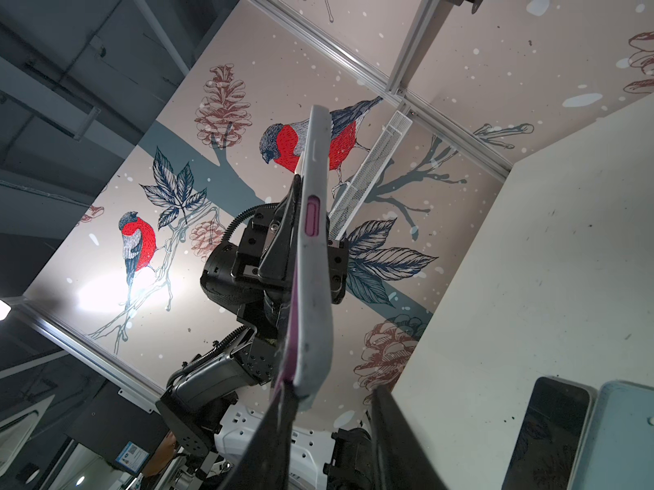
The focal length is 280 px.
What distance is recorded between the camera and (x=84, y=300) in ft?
2.44

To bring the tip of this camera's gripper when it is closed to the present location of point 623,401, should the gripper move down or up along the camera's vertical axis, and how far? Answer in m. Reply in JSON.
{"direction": "down", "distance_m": 0.097}

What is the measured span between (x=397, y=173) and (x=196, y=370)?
68.9cm

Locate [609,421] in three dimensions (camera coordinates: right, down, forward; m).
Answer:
(0.284, 0.166, 0.274)

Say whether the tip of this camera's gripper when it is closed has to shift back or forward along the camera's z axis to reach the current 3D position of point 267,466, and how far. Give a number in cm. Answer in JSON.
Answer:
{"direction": "back", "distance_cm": 3.2}

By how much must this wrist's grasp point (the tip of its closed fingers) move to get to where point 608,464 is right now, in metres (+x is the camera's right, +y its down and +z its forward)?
(0.265, 0.145, 0.163)

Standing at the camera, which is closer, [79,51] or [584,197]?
[584,197]

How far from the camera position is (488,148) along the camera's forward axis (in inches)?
31.50

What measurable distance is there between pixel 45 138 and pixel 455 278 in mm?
3393

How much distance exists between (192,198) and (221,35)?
1.523ft

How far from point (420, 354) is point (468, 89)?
0.64m

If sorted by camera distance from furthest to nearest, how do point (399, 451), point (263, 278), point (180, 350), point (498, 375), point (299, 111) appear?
point (299, 111) > point (180, 350) > point (498, 375) > point (263, 278) > point (399, 451)

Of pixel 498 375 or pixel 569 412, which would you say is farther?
pixel 498 375

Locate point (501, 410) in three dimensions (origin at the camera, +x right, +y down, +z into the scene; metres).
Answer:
(0.250, 0.222, 0.393)

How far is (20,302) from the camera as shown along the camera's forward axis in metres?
0.71

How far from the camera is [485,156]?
0.81 meters

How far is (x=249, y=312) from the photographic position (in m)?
0.34

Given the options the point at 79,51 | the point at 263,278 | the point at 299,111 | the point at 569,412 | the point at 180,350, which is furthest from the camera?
the point at 79,51

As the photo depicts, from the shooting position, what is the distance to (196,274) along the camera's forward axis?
77.3 centimetres

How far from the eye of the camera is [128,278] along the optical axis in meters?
0.76

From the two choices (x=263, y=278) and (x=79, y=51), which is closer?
(x=263, y=278)

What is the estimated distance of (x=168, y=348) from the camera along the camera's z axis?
75.1 cm

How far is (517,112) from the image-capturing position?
65.7 centimetres

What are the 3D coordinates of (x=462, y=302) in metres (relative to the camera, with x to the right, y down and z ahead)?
(0.312, 0.124, 0.628)

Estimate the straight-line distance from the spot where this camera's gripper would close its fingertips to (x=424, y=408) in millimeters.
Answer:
558

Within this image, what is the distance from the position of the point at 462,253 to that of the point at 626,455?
1.967ft

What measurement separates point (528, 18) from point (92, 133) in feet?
9.32
